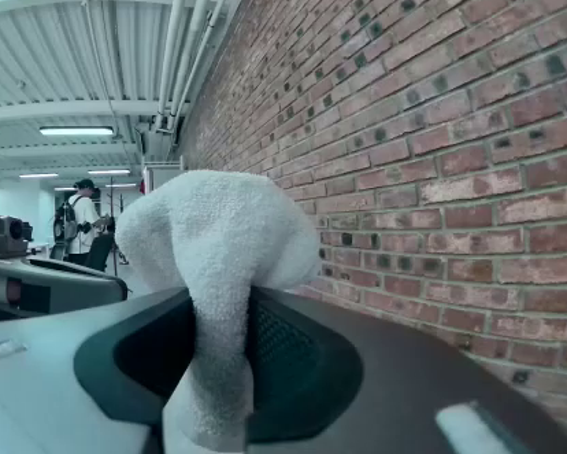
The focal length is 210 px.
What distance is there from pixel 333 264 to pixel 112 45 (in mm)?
2694

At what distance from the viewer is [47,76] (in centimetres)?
98.9

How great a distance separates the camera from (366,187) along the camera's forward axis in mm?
619

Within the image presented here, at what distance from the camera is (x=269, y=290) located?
10.2 centimetres

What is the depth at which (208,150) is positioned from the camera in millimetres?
1819

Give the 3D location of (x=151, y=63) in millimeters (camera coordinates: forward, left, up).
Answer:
(1579, 1434, 1869)

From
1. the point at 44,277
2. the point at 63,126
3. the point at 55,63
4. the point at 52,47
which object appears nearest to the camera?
the point at 44,277

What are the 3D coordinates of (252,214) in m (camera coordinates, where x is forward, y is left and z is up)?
(0.100, 0.015, 0.006)

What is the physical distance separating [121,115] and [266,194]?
389.8cm

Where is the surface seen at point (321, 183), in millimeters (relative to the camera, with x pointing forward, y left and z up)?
(761, -140, 156)

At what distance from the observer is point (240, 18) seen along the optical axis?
0.958 meters

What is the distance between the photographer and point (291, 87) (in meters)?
0.773

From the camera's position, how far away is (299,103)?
761 millimetres

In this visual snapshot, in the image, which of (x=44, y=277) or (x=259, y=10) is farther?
(x=259, y=10)

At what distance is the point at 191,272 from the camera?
0.091 m

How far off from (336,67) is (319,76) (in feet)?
0.262

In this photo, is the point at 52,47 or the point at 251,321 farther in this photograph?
the point at 52,47

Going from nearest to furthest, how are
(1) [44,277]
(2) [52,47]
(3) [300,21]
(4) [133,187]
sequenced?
(1) [44,277] < (3) [300,21] < (2) [52,47] < (4) [133,187]

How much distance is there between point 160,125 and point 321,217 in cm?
304.9

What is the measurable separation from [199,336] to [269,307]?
0.041m

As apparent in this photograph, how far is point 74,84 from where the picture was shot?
1.339 m

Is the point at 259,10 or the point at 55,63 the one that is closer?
the point at 259,10

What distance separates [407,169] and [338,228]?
0.962 ft
